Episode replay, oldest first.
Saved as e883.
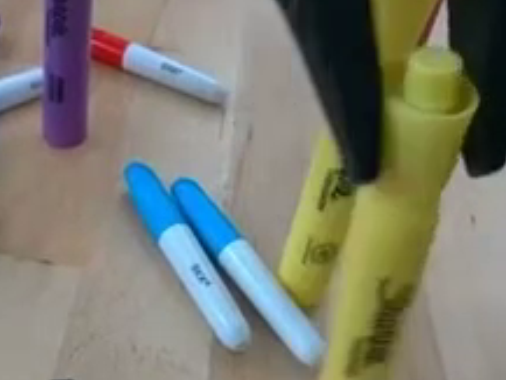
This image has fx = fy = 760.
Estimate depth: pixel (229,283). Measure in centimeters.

25.7cm

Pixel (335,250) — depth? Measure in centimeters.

24.3cm

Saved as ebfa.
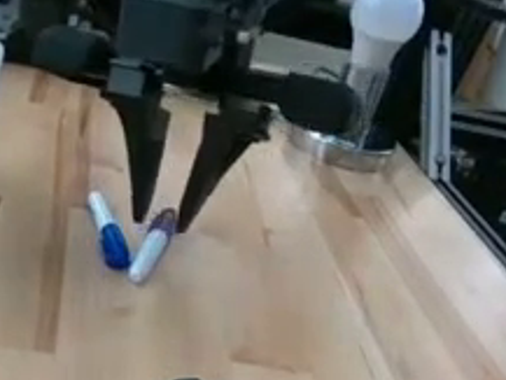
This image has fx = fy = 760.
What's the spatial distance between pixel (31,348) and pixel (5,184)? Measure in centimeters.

19.0cm

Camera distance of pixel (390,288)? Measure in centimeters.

54.2cm

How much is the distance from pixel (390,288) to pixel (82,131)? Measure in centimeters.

29.4cm

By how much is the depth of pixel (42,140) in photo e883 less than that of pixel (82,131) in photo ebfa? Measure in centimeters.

35.8cm

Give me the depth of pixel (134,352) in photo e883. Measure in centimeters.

22.6cm

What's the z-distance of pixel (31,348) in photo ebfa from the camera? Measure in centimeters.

36.6cm

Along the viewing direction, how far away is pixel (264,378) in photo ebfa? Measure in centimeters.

40.1cm

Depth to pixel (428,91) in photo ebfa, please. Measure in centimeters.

85.0cm

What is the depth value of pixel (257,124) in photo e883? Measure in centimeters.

33.5cm

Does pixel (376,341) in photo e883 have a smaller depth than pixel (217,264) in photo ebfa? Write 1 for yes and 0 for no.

1

